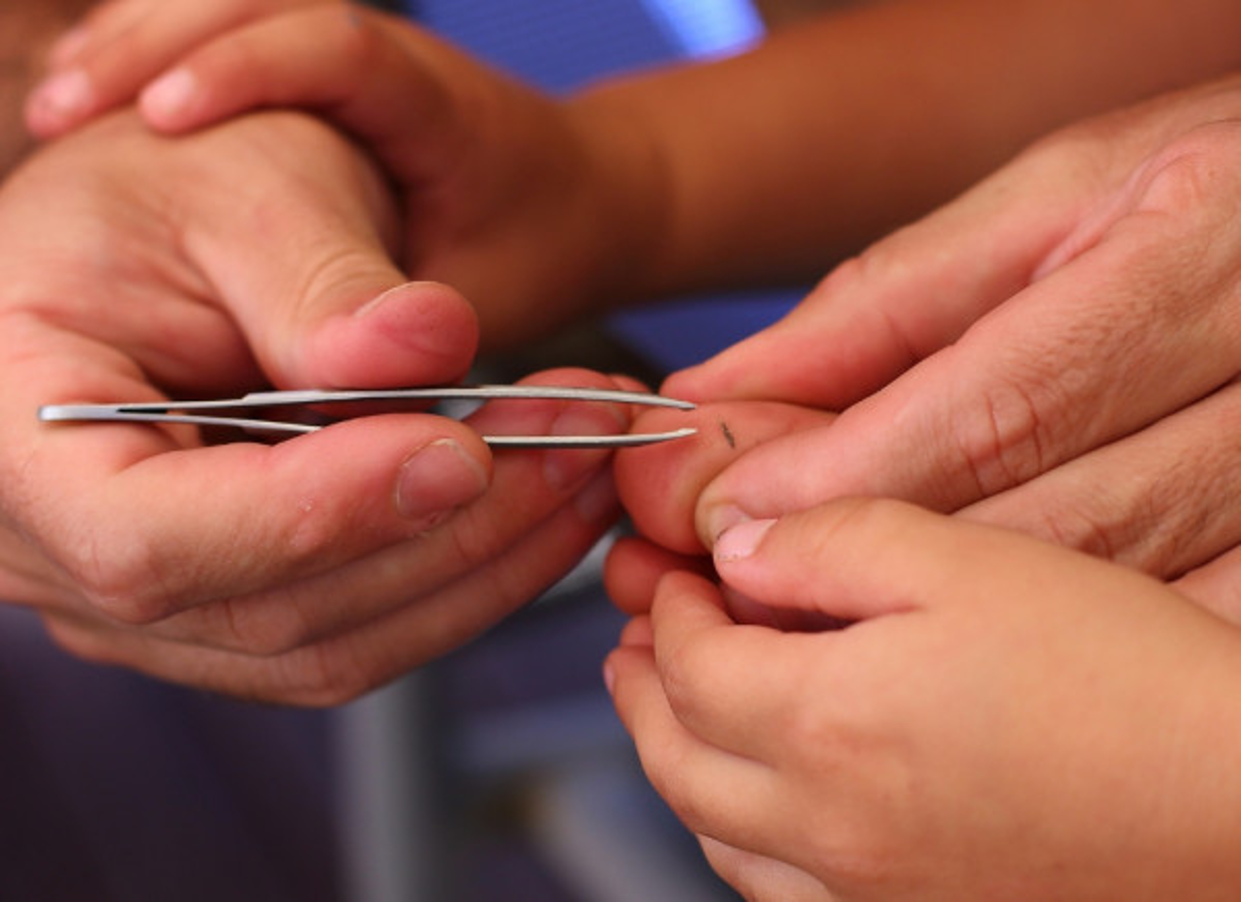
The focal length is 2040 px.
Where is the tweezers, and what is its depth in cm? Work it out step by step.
Location: (338, 398)
Edges: (40, 410), (691, 404)
Size in pixels = √((691 − 40)² + (410 − 404)²) = 651 px
Real size ≈ 9.3 cm
Depth = focal length × real size ÷ size in pixels = 2040 × 9.3 ÷ 651 = 29.1 cm
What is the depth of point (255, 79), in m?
0.34
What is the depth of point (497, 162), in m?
0.36
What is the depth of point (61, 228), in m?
0.31
